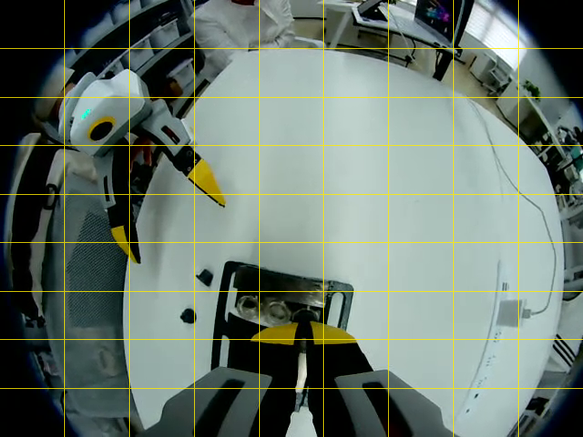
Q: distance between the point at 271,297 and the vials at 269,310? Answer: Roughly 1.2 centimeters in a straight line.
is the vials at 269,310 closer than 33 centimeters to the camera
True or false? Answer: true
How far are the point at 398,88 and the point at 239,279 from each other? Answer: I'd say 41.3 centimeters.
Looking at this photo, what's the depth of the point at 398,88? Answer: About 26.2 centimeters from the camera.
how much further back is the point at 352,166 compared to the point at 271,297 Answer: Close to 7.4 centimeters.
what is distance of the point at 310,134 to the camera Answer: It's roughly 23.4 centimeters from the lens.
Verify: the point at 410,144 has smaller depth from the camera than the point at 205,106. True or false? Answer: true
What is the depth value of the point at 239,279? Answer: Close to 15.1 centimeters.
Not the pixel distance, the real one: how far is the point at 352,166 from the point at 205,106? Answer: Best guess: 28.1 centimeters.
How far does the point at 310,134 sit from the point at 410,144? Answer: About 14.7 centimeters, straight-line.
